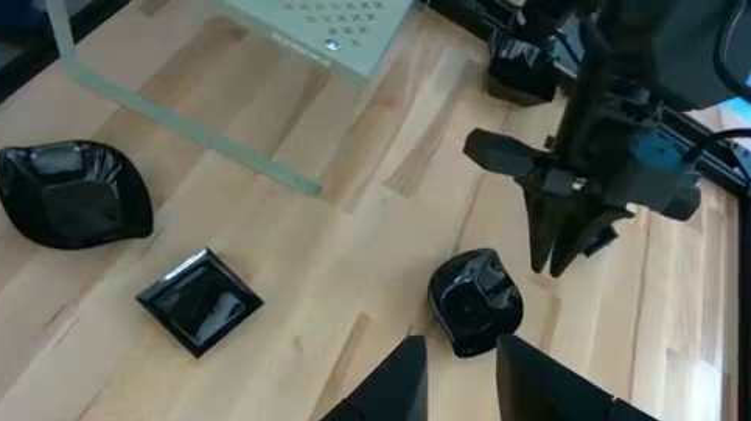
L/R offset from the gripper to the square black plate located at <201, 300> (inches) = left by 6.8
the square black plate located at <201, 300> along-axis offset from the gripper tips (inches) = 9.4
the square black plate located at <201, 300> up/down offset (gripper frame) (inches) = down by 3.5
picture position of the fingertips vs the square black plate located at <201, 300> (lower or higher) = lower
